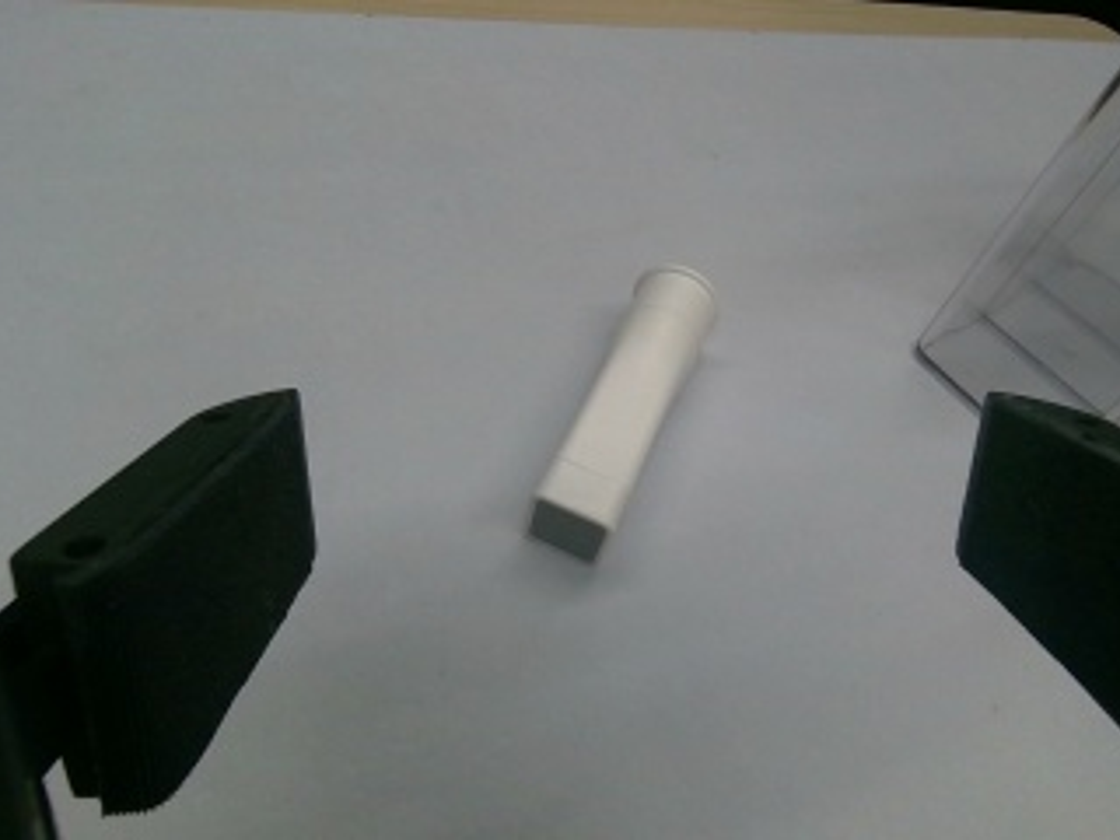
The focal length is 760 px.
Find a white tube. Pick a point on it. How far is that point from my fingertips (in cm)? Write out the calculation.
Where the fingertips would meet: pixel (653, 470), depth ≈ 11.4 cm
White tube: pixel (589, 481), depth ≈ 17.5 cm
Forward = object depth - fingertip depth = 17.5 - 11.4 = 6.1 cm
Right of the fingertips ≈ -0.9 cm
Down from the fingertips ≈ 0.6 cm
Distance = √(forward² + right² + down²) = √(6.1² + (-0.9)² + 0.6²) = 6.2 cm
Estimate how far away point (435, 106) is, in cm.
29.9
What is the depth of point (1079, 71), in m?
0.468
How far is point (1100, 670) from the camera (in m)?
0.080
